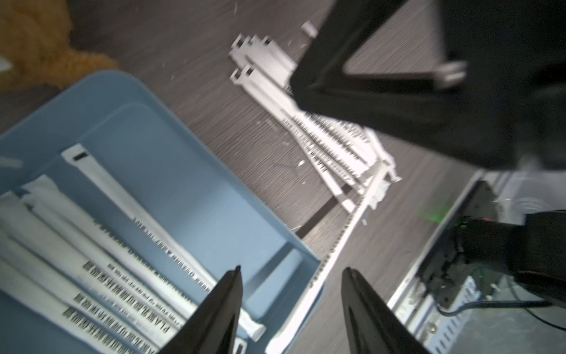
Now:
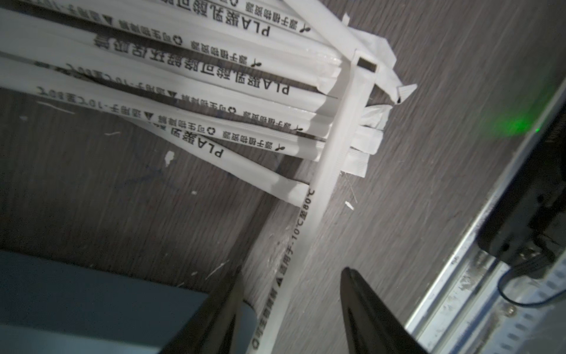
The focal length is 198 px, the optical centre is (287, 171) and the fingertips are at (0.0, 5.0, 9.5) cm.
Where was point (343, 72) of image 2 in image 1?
[377, 162]
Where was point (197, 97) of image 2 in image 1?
[326, 146]
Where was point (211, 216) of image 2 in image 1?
[305, 198]
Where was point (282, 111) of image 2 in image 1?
[353, 165]
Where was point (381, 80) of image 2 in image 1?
[390, 171]
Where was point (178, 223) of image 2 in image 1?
[291, 194]
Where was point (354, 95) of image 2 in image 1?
[380, 173]
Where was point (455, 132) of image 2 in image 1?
[412, 208]
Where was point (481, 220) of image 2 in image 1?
[420, 260]
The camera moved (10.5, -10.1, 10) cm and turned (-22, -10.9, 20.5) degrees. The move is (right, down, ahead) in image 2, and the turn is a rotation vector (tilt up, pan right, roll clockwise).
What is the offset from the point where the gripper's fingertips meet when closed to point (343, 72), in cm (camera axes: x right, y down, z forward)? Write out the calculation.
In image 1: (377, 162)
Lens distortion: small
With the camera's turn undone = (377, 162) rotated by (22, 10.9, -20.5) degrees = (417, 26)
Disparity in x = 417 - 343 = 74 px
Pixels from centre = 417 - 287 = 130 px
Depth = (focal length * move right - pixels from centre * move ahead) / disparity = (198 * 10.5 - 130 * 10) / 74 = (2079 - 1300) / 74 = 779 / 74 = 10.5 cm
Right of the camera ≈ 3.0 cm
Down from the camera ≈ -4.9 cm
Offset = (right, down, depth) - fingertips = (3.0, -4.9, 10.5) - (0.0, 5.0, 9.5) = (3.0, -9.9, 1.0) cm
Is that point where the fingertips would close? no
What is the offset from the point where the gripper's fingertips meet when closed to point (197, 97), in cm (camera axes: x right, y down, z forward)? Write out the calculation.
In image 1: (326, 146)
Lens distortion: small
With the camera's turn undone = (326, 146) rotated by (22, 10.9, -20.5) degrees = (347, 34)
Disparity in x = 347 - 197 = 150 px
Pixels from centre = 347 - 287 = 60 px
Depth = (focal length * move right - pixels from centre * move ahead) / disparity = (198 * 10.5 - 60 * 10) / 150 = (2079 - 600) / 150 = 1479 / 150 = 9.9 cm
Right of the camera ≈ -4.5 cm
Down from the camera ≈ -3.4 cm
Offset = (right, down, depth) - fingertips = (-4.5, -3.4, 9.9) - (0.0, 5.0, 9.5) = (-4.5, -8.4, 0.4) cm
Is that point where the fingertips would close? no
